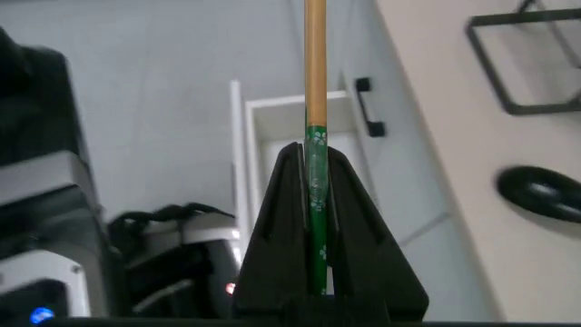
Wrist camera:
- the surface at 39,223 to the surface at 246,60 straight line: 114cm
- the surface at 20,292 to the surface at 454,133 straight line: 47cm
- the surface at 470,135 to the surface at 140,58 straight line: 154cm
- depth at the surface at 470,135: 27cm
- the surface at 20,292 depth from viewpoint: 32cm
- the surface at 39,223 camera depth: 36cm
